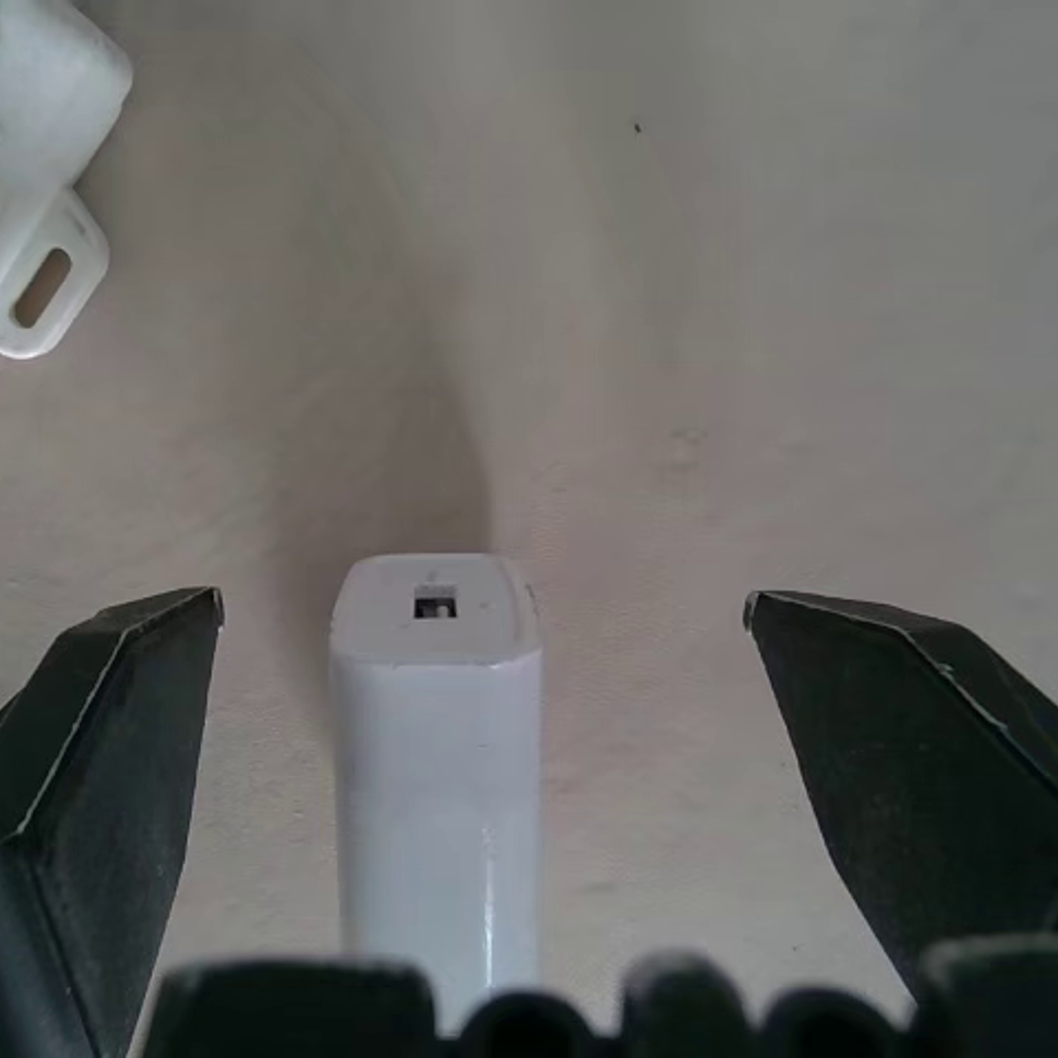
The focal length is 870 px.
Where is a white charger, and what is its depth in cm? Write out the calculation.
Position in the image: (437, 651)
Endpoints: (338, 792), (538, 792)
Apparent span = 538 − 338 = 200 px
Physical span ≈ 2.3 cm
Depth = focal length × physical span / apparent span = 870 × 2.3 / 200 = 10.0 cm
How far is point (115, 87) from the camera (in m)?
0.105
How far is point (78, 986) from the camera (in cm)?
6.3
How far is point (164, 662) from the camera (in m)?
0.085
